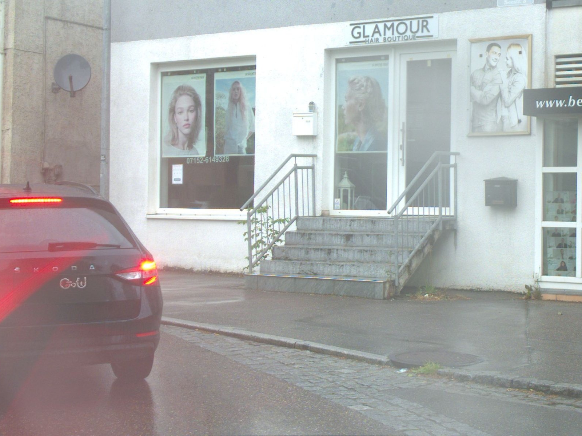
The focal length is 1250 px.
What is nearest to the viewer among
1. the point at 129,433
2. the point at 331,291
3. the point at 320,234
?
the point at 129,433

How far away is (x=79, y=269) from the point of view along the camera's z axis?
8225 millimetres

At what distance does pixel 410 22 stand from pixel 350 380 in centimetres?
822

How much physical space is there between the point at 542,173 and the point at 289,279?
347 centimetres

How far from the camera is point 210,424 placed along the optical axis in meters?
7.96

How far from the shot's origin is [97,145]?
23.5 metres

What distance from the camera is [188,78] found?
1956 centimetres

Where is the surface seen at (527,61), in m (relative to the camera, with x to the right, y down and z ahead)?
(3.00, -1.97, 15.76)

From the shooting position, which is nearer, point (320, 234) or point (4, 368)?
point (4, 368)

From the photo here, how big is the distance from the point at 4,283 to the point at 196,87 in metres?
11.7

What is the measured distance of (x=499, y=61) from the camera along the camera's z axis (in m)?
16.0

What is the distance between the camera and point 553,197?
15.2 m

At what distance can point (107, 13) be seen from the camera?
23703 mm

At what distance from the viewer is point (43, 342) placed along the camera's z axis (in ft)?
26.7

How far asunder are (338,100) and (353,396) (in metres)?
9.17

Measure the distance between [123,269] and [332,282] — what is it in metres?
7.41

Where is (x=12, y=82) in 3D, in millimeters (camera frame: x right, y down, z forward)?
(-4870, -2353, 21834)

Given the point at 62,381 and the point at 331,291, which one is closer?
the point at 62,381

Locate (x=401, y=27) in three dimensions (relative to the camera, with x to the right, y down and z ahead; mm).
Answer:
(1503, -2582, 16928)

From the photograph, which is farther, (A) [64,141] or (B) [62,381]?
(A) [64,141]

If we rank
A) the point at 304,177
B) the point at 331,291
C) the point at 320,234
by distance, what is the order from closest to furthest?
the point at 331,291, the point at 320,234, the point at 304,177

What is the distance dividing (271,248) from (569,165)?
4708mm

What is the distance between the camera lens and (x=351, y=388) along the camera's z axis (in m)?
9.38
